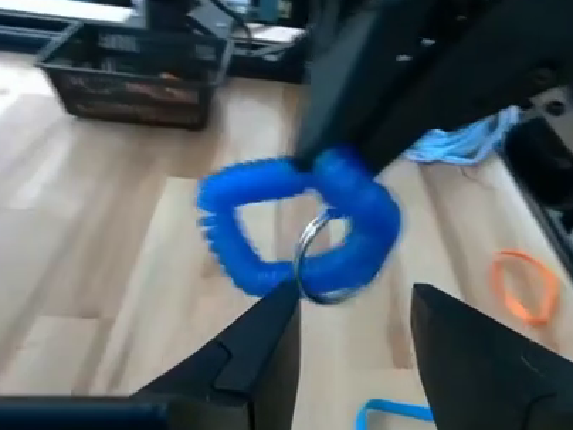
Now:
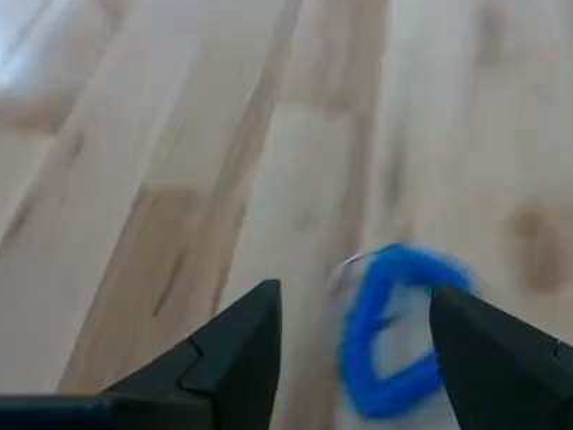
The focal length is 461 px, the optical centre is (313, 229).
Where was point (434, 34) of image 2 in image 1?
[189, 254]
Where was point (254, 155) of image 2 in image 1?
[20, 358]
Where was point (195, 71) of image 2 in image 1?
out of view
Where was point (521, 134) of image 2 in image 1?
hidden
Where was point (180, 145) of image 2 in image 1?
out of view
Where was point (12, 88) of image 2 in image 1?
out of view
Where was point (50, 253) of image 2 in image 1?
out of view
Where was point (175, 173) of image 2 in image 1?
out of view
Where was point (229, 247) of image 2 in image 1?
out of view
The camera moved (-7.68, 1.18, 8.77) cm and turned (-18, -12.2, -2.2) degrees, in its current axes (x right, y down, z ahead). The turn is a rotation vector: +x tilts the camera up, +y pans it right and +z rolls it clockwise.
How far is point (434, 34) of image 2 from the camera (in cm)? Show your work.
Match in image 1: (189, 254)
Lens distortion: small
Without the rotation = (189, 254) rotated by (18, 12.2, 2.2) degrees = (290, 105)
Shift in x = 290 - 434 = -144 px
Pixels from centre = 290 - 313 = -23 px
Depth = (focal length × move right - pixels from centre × move ahead) / shift = (461 × (-7.68) - (-23) × 8.77) / (-144) = (-3540.48 - (-201.71)) / (-144) = -3338.77 / (-144) = 23.2 cm
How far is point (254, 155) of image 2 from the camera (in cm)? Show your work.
Match in image 1: (20, 358)
Lens distortion: small
Without the rotation = (20, 358) rotated by (18, 12.2, 2.2) degrees = (148, 196)
Shift in x = 148 - 254 = -106 px
Pixels from centre = 148 - 313 = -165 px
Depth = (focal length × move right - pixels from centre × move ahead) / shift = (461 × (-7.68) - (-165) × 8.77) / (-106) = (-3540.48 - (-1447.05)) / (-106) = -2093.43 / (-106) = 19.7 cm
